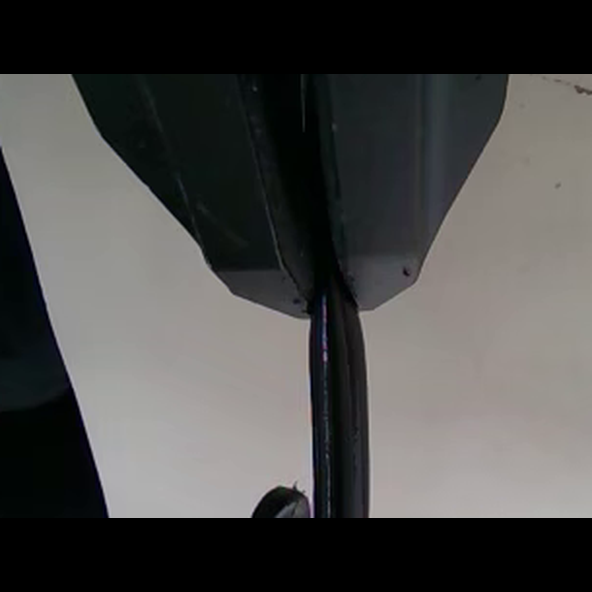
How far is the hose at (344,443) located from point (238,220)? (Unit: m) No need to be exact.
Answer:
0.03
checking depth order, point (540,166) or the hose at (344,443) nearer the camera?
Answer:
hose at (344,443)
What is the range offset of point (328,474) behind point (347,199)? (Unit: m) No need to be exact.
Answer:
0.02
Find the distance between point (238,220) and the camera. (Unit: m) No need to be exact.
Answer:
0.07
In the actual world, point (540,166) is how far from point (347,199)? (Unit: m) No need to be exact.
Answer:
0.13
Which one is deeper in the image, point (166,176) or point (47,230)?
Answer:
point (47,230)
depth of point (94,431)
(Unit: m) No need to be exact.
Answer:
0.40
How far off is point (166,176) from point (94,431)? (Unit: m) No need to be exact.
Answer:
0.35
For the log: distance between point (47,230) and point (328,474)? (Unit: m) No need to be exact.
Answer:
0.21
